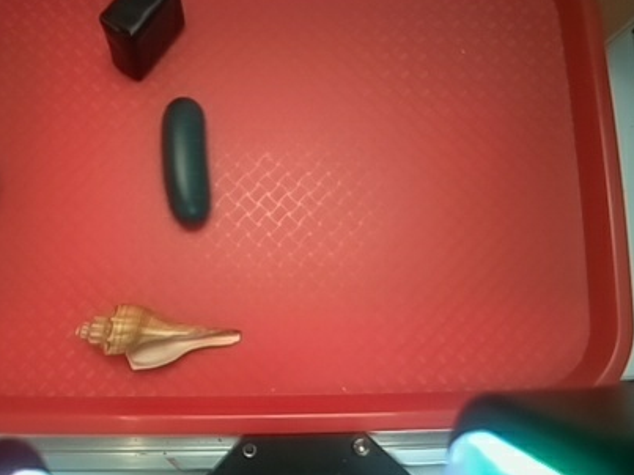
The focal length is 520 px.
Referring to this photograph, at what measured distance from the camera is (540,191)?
1.081ft

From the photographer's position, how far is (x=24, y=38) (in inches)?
12.14

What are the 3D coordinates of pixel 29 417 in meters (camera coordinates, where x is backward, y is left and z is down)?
(-0.256, 0.155, 0.096)

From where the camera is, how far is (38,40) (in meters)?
0.31

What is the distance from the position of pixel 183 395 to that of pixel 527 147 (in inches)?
10.04

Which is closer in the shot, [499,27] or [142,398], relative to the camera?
[142,398]

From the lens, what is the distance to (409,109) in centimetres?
32.9

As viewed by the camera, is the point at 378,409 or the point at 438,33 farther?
the point at 438,33

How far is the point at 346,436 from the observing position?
0.27 meters

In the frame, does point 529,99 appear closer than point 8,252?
No

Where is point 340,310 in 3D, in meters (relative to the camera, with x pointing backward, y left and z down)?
(-0.299, -0.014, 0.042)

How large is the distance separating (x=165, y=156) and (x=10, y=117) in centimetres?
10.4

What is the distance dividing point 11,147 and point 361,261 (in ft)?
0.71

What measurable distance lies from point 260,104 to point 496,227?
0.522ft

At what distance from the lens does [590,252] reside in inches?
12.69

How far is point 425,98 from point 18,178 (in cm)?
25.0

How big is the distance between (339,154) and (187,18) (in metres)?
0.13

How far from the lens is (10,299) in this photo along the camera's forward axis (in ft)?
0.91

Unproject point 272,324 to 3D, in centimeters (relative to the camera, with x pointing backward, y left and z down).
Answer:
(-29.2, 2.5, 4.9)

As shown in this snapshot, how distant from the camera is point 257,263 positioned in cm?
29.8

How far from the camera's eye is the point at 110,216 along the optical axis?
0.29m
